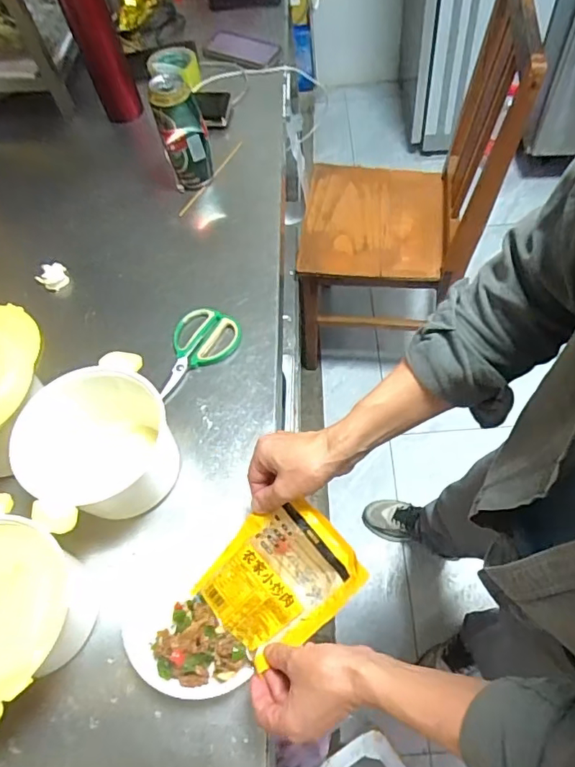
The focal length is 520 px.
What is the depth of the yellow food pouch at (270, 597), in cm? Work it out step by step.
Edges: (222, 628), (336, 530)
Physical size ≈ 15.9 cm
Size in the image = √((336 − 222)² + (628 − 530)²) = 150 px
Distance from the camera = focal length × physical size ÷ size in the image = 520 × 15.9 ÷ 150 = 55.1 cm
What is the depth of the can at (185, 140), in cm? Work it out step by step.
Edges: (163, 73), (199, 190)
Physical size ≈ 20.4 cm
Size in the image = √((199 − 163)² + (190 − 73)²) = 122 px
Distance from the camera = focal length × physical size ÷ size in the image = 520 × 20.4 ÷ 122 = 87.0 cm
